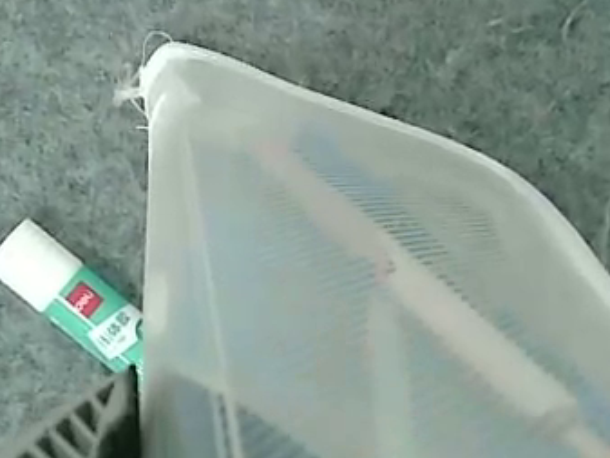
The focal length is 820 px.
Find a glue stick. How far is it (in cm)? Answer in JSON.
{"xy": [31, 263], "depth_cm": 23.7}
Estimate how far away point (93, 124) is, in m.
0.25
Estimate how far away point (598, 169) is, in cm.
27.3
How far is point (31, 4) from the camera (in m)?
0.25
